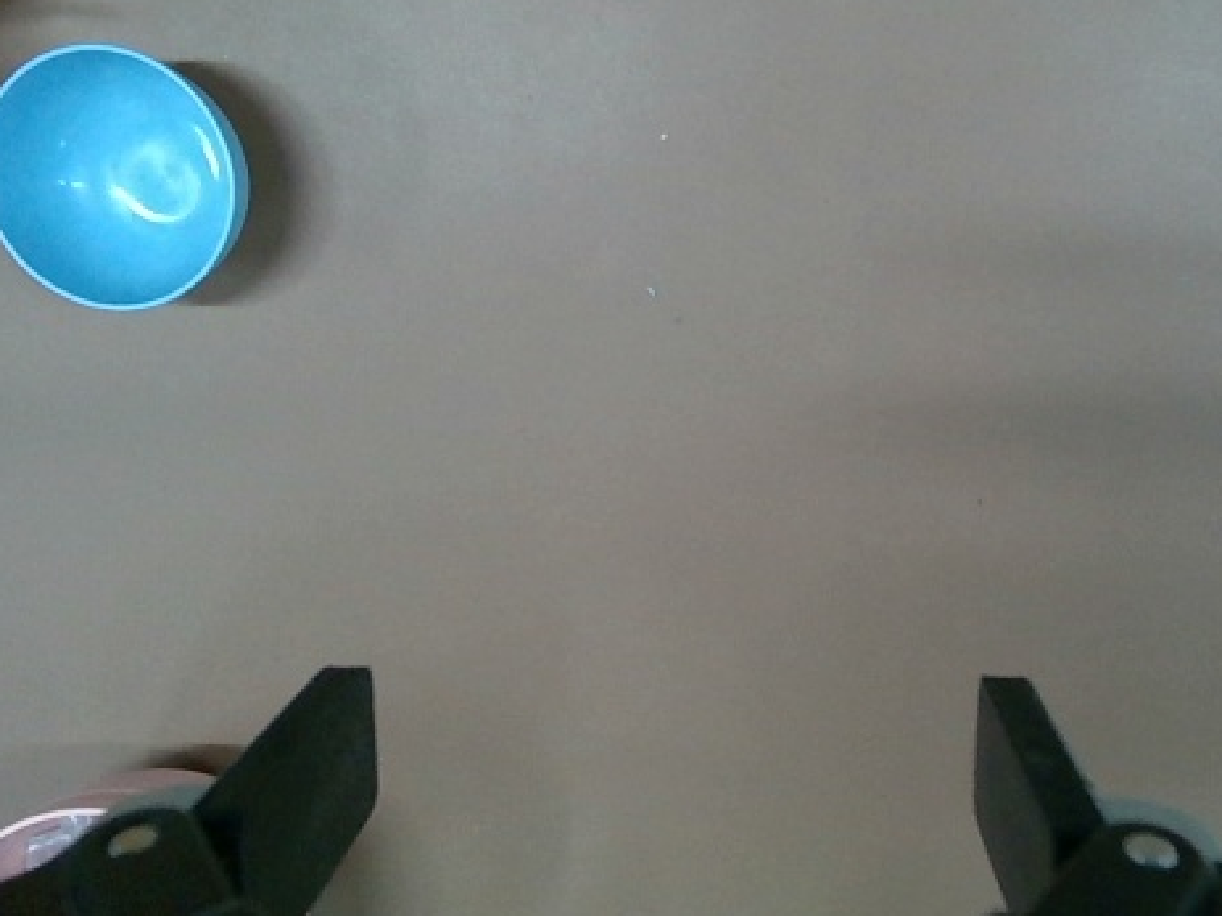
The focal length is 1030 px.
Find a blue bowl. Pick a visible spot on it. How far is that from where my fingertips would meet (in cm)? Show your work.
Where the fingertips would meet: at (677, 728), depth ≈ 16.4 cm
Blue bowl: at (109, 164), depth ≈ 55.4 cm
Forward = object depth - fingertip depth = 55.4 - 16.4 = 39.0 cm
Right of the fingertips ≈ -33.5 cm
Down from the fingertips ≈ -15.9 cm
Total distance = √(forward² + right² + down²) = √(39.0² + (-33.5)² + (-15.9)²) = 53.8 cm
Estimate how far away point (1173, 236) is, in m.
0.57
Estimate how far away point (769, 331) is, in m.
0.58
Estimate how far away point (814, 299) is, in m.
0.58
